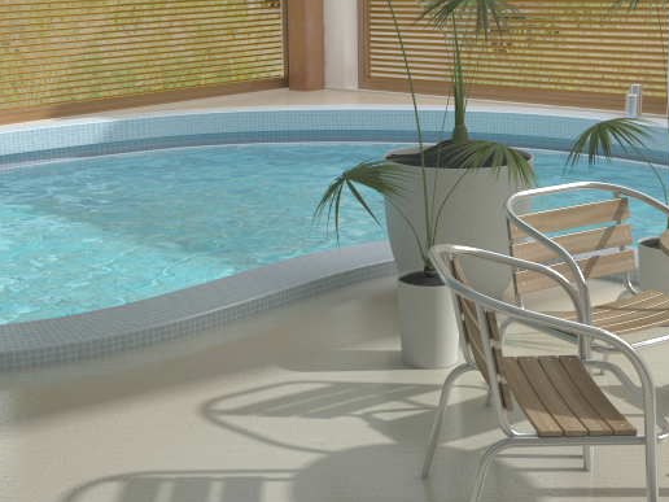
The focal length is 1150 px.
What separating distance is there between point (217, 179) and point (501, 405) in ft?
22.4

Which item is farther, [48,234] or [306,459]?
[48,234]

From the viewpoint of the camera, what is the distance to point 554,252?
143 inches

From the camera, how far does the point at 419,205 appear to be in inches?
196

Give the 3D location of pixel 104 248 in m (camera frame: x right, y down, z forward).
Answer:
(-1.48, -0.01, 7.30)

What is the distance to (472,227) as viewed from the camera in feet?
16.2

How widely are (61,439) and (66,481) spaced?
33cm

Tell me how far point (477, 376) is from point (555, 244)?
865 mm

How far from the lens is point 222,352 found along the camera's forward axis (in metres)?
4.60

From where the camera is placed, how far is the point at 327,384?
4.25 meters

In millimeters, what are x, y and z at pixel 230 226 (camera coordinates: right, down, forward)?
(-716, -169, 7861)

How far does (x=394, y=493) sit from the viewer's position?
341 centimetres

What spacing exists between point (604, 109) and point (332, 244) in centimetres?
497

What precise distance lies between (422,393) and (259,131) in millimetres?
7452

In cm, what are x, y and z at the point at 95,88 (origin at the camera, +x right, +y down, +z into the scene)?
(-387, -262, 1829)

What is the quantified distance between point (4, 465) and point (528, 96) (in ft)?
30.0

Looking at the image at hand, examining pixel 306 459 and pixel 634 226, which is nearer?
pixel 306 459

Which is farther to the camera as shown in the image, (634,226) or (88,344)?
(634,226)

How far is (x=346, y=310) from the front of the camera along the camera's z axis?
5122 millimetres

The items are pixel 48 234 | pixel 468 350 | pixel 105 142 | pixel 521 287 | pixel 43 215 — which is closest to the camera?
pixel 468 350

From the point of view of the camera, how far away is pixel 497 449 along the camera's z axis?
2914 mm

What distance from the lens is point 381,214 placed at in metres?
8.16

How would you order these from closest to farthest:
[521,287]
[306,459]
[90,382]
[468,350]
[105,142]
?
[468,350], [306,459], [521,287], [90,382], [105,142]
